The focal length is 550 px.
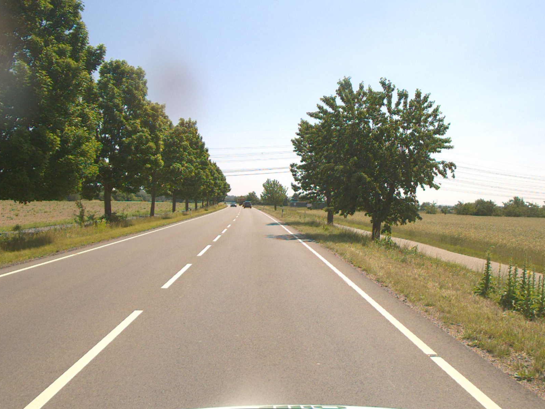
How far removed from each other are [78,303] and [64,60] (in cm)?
1258

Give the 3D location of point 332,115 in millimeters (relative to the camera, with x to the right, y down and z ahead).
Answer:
(3017, -4296, 27653)

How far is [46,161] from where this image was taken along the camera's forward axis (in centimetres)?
1757

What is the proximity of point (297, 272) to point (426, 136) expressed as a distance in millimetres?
16459

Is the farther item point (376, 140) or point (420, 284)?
point (376, 140)

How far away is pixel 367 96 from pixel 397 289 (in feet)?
58.1

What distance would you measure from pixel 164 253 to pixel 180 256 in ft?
3.56

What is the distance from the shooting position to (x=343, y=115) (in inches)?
1092

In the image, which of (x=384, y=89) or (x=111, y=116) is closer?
(x=384, y=89)

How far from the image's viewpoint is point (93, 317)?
729cm

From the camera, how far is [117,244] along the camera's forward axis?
1915cm

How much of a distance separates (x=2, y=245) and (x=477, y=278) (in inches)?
544

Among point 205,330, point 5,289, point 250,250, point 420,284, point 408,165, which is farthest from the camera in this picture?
point 408,165

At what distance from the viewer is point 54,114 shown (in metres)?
18.1

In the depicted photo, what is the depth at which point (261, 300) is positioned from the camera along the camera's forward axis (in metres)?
8.70

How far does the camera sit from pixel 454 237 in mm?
34220

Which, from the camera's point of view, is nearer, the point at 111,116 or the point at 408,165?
the point at 408,165

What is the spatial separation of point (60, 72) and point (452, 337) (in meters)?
15.9

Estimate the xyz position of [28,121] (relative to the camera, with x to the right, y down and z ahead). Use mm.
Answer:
(-8098, -2622, 18251)

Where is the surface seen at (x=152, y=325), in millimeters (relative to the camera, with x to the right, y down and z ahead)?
(-1484, 1432, 6837)

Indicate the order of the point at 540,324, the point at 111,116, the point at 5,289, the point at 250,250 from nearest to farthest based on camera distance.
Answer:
the point at 540,324 → the point at 5,289 → the point at 250,250 → the point at 111,116

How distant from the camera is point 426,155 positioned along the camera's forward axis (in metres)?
25.7

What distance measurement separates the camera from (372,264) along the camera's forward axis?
45.4 feet
